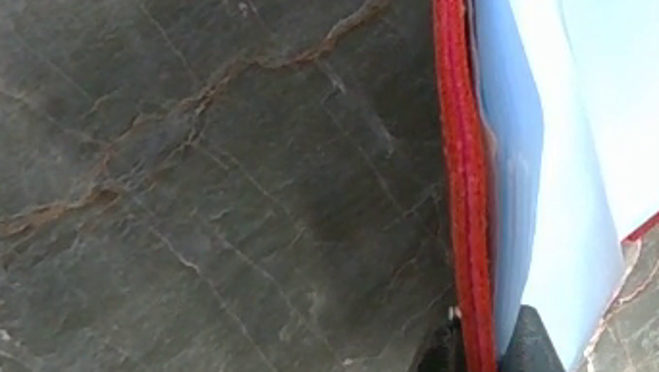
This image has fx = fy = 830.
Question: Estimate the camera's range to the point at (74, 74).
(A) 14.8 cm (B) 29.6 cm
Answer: A

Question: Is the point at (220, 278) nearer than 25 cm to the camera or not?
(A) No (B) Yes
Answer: B

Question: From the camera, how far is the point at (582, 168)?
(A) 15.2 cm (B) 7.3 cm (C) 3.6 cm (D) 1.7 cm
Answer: A

